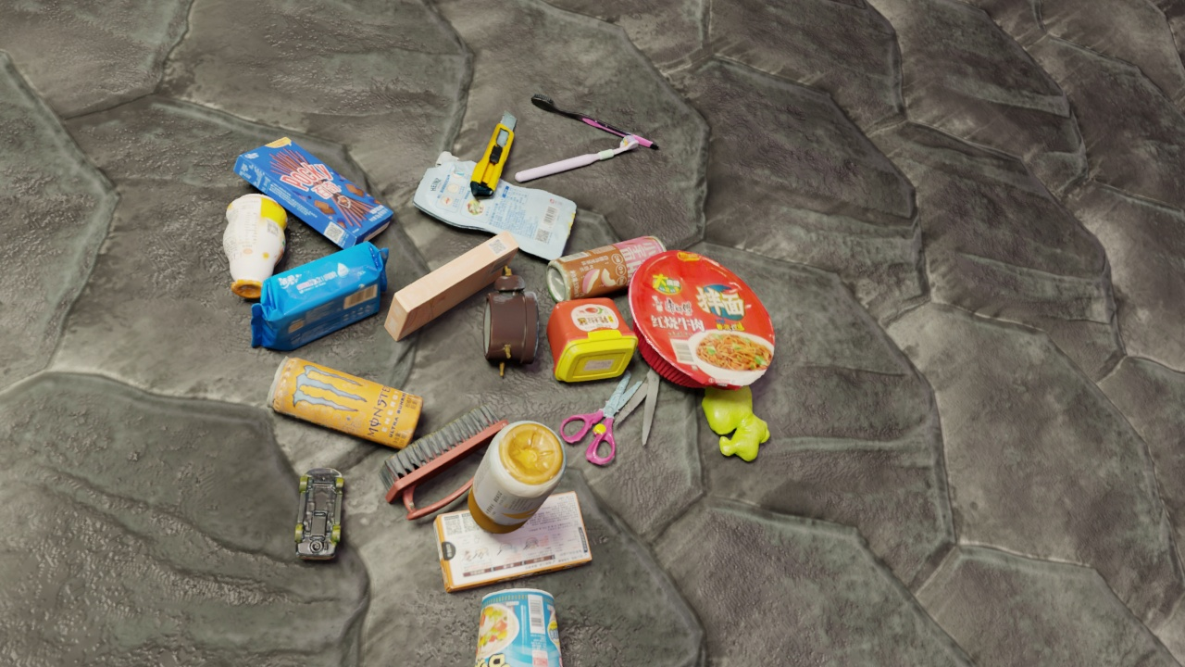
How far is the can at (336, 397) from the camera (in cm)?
86.5
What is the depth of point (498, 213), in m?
1.02
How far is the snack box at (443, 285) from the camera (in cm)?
94.8
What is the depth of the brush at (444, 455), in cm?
87.4
